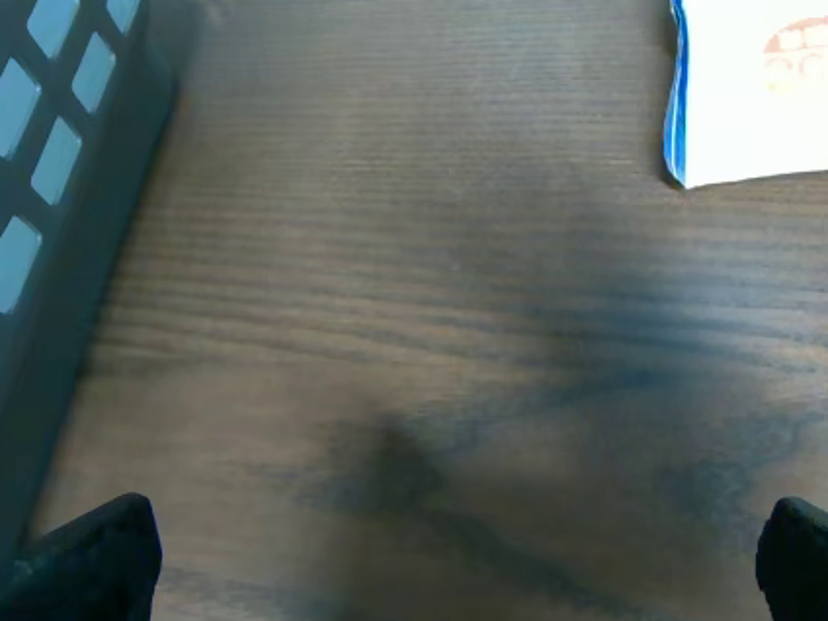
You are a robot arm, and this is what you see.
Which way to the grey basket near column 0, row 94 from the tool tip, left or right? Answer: left
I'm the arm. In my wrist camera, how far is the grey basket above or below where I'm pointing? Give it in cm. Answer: 5.0 cm up
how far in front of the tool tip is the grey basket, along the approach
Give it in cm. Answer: 9.9 cm
